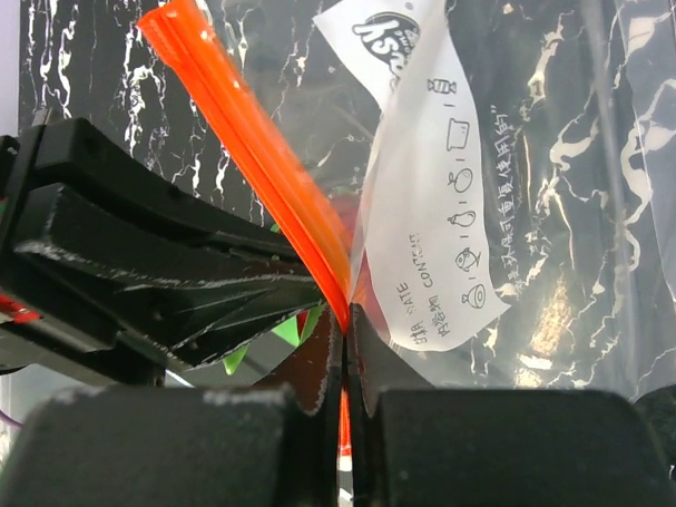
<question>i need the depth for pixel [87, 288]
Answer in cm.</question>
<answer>Close to 13.0 cm.</answer>
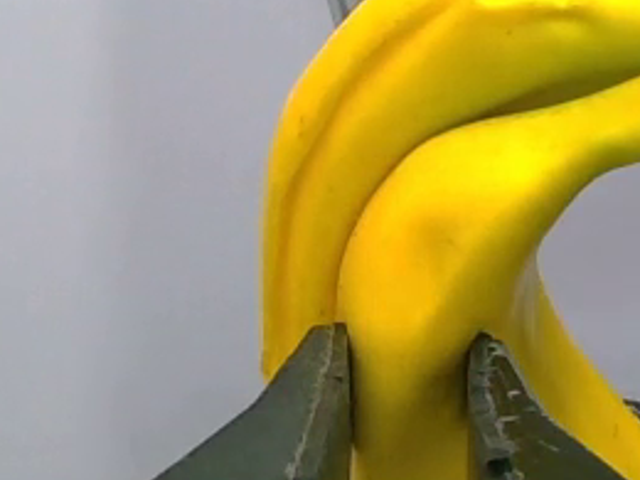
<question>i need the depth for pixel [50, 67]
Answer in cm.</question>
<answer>Close to 65.4 cm.</answer>
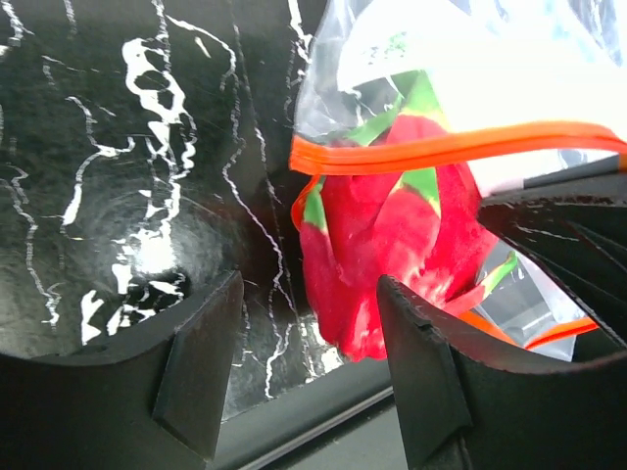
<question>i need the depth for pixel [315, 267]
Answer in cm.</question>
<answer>Close to 17.8 cm.</answer>
